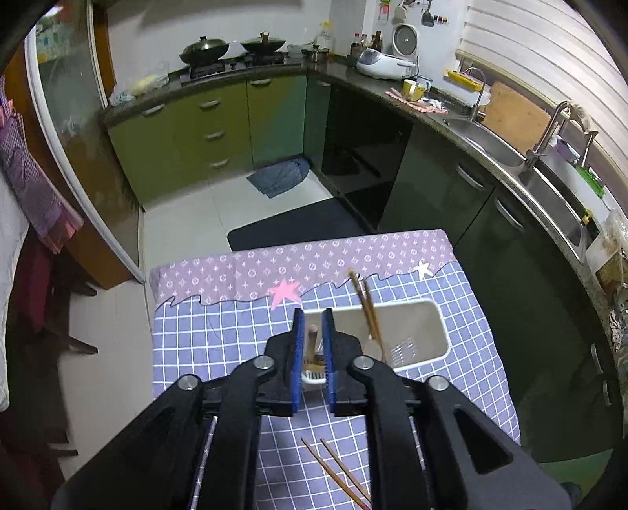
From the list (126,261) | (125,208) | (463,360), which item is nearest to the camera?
(463,360)

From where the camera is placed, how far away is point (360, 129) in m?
1.072

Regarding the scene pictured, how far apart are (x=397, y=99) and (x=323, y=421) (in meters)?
1.111

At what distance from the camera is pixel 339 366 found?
0.079 meters

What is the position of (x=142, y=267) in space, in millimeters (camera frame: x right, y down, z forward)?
(-991, 61, 1165)

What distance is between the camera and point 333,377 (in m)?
0.075

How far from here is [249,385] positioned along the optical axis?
6.7 centimetres

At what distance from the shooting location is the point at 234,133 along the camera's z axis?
1357mm

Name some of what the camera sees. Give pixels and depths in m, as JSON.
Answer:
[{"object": "blue checked cloth", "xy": [220, 337], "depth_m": 0.337}, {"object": "white plastic holder", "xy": [440, 334], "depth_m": 0.205}]

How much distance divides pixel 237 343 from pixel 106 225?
0.975 meters

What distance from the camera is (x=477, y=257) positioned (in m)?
0.743

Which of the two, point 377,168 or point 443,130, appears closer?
point 443,130

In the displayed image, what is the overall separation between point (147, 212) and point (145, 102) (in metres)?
0.824

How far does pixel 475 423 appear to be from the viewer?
0.045 meters

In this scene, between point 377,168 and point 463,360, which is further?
point 377,168

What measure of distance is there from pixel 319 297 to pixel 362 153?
39.50 inches

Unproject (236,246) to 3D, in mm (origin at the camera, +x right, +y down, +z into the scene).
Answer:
(-423, -59, 1327)

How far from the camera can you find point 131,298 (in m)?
1.068
